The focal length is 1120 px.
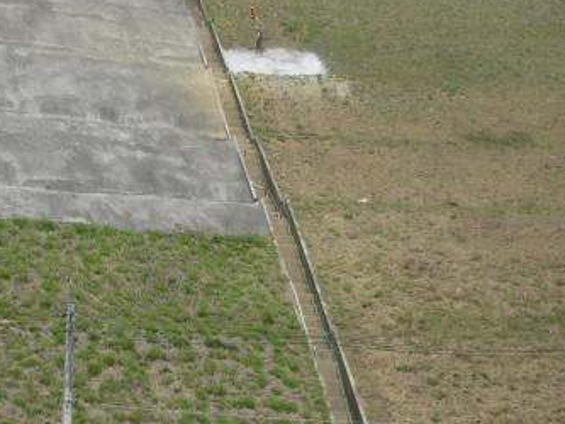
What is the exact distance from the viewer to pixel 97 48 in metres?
55.4

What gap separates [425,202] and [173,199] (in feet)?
35.2

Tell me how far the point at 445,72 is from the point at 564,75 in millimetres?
6610

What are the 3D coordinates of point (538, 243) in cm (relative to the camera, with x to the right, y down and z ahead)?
(995, 118, 4457)

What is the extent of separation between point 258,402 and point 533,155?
79.7ft

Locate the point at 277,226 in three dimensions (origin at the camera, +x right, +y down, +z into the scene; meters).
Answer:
(-0.21, 0.54, 43.83)

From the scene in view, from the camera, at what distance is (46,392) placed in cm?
3167

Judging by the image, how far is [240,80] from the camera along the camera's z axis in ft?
187

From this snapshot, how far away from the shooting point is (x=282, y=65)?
197 feet

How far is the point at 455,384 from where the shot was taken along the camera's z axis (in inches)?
1408

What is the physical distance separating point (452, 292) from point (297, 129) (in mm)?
14976

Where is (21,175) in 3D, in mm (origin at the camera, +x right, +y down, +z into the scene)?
(-9953, -1380, 42380)

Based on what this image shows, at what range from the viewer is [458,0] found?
2977 inches

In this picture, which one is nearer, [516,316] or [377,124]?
[516,316]

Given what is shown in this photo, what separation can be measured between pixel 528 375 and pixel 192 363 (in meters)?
10.8

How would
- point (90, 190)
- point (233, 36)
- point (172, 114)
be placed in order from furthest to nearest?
point (233, 36), point (172, 114), point (90, 190)

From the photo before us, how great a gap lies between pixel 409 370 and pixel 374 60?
29952 millimetres

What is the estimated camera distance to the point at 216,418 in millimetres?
32340

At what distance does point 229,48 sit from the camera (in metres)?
61.1

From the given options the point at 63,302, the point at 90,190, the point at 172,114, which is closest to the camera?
the point at 63,302

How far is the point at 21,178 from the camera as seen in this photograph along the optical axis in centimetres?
4217

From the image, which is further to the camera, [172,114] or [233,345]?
[172,114]

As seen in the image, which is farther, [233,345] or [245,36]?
[245,36]
